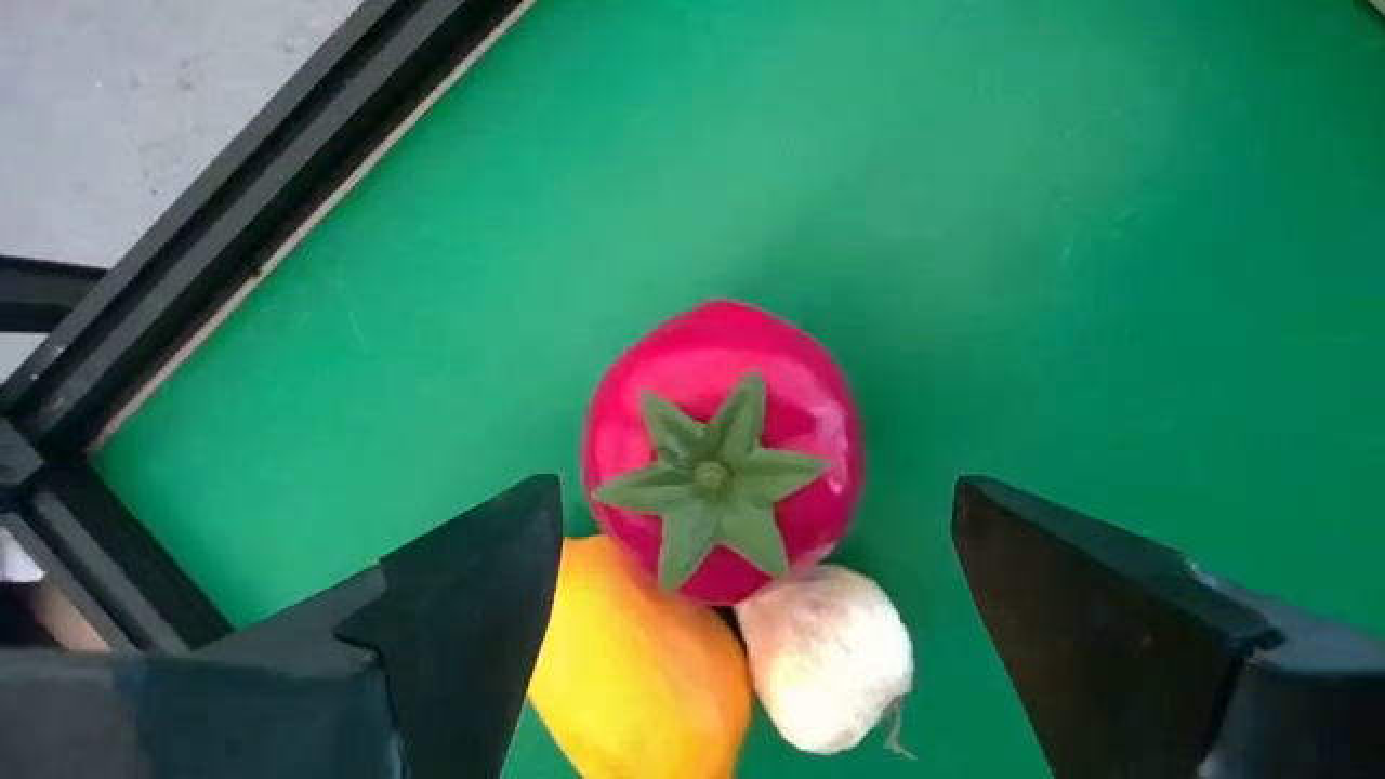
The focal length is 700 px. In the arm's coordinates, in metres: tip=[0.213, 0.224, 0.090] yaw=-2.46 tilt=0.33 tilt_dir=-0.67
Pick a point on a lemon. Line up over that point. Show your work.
Lemon: pixel (639, 663)
Going straight down, the gripper lands at: (761, 490)
Offset right in the picture ≈ -0.029 m
Offset up in the picture ≈ -0.045 m
Picture right, in the arm's axes = (cos(yaw), sin(yaw)) = (cos(-2.46), sin(-2.46)) = (-0.777, -0.630)
Picture up, in the arm's axes = (-sin(yaw), cos(yaw)) = (0.630, -0.777)
Move = offset right × picture right + offset up × picture up = -0.029 × (-0.777, -0.630) + (-0.045) × (0.630, -0.777) = (-0.006, 0.053) m
Target = tip + move = (0.213, 0.224) + (-0.006, 0.053) = (0.207, 0.277) m
Length of the move = √((-0.006)² + 0.053²) = 0.053 m
Already lined up (within 0.02 m)? 0.053 ≥ 0.02, so no
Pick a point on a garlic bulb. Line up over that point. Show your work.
Garlic bulb: pixel (829, 654)
Going straight down, the gripper lands at: (761, 490)
Offset right in the picture ≈ 0.016 m
Offset up in the picture ≈ -0.044 m
Picture right, in the arm's axes = (cos(yaw), sin(yaw)) = (cos(-2.46), sin(-2.46)) = (-0.777, -0.630)
Picture up, in the arm's axes = (-sin(yaw), cos(yaw)) = (0.630, -0.777)
Move = offset right × picture right + offset up × picture up = 0.016 × (-0.777, -0.630) + (-0.044) × (0.630, -0.777) = (-0.040, 0.024) m
Target = tip + move = (0.213, 0.224) + (-0.040, 0.024) = (0.173, 0.248) m
Length of the move = √((-0.040)² + 0.024²) = 0.047 m
Already lined up (within 0.02 m)? 0.047 ≥ 0.02, so no
